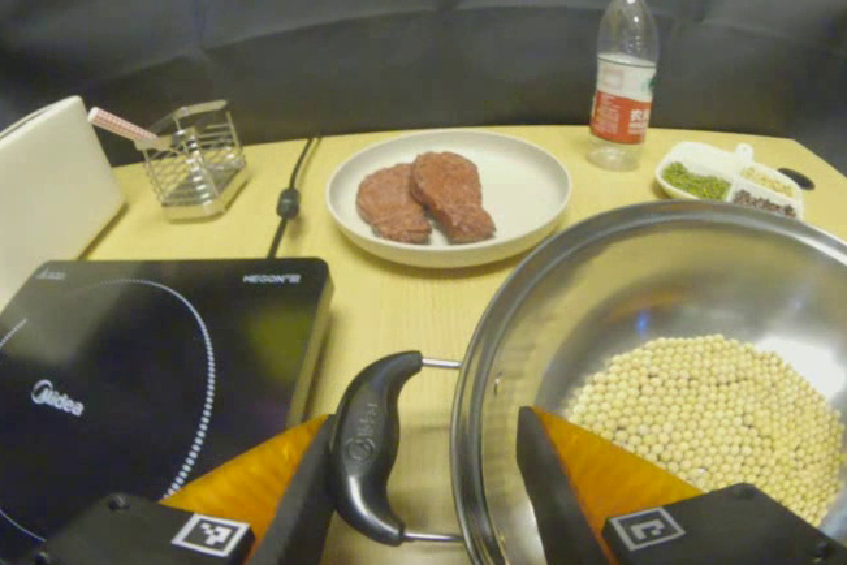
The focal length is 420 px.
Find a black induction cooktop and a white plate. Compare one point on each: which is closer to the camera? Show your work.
Black induction cooktop: at (141, 367), depth ≈ 16.9 cm
White plate: at (522, 175), depth ≈ 39.0 cm
Comparison: 16.9 < 39.0
Answer: black induction cooktop
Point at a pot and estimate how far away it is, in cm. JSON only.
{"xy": [661, 270], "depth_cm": 21.1}
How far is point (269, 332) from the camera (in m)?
0.19
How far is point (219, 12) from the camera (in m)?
0.41
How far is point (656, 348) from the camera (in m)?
0.21
